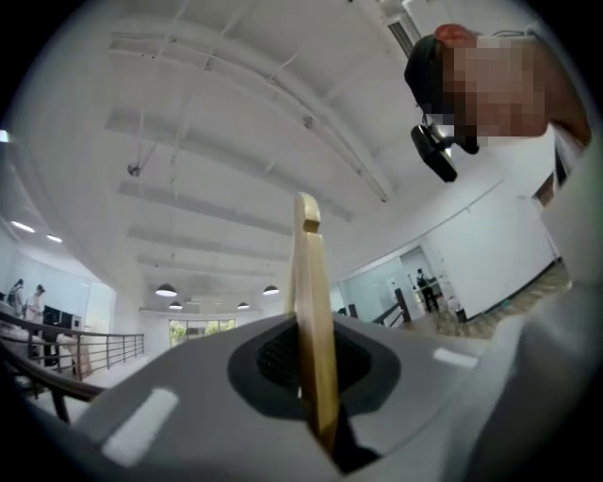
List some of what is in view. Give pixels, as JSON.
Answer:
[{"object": "hanger", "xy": [311, 281]}]

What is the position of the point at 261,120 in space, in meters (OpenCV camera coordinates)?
(-0.643, -1.732, 1.604)

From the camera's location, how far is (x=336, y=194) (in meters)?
3.264

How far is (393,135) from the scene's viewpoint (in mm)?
1987

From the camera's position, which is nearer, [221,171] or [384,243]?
[221,171]

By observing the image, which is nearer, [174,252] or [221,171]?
[221,171]

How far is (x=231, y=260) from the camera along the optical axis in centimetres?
451.2

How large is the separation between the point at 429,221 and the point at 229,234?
5092mm

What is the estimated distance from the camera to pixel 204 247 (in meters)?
3.636

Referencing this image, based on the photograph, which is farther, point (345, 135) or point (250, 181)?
point (250, 181)

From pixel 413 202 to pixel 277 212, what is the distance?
3461 mm

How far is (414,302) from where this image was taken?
151.07 inches

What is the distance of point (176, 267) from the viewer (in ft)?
12.394

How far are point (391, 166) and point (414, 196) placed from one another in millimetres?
1076

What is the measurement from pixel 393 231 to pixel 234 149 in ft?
12.805

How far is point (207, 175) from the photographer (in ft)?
7.074

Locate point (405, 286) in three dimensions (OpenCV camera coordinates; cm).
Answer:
(341.8, 158.0, 418.5)

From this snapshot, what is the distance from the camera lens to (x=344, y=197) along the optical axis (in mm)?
3378
